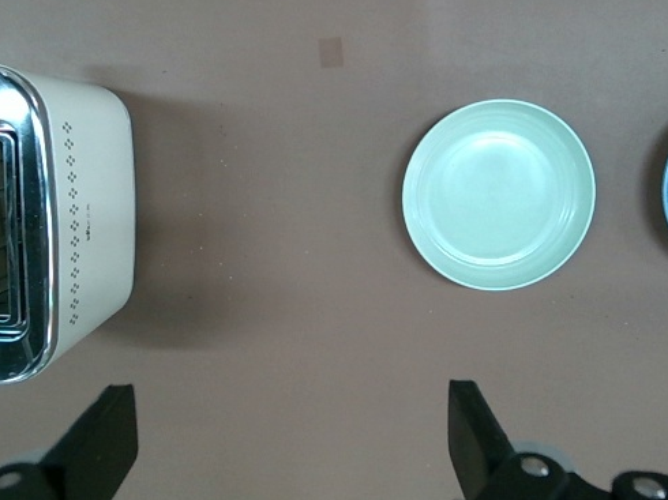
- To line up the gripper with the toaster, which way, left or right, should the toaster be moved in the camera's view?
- right
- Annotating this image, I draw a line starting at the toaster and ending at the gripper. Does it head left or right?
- right
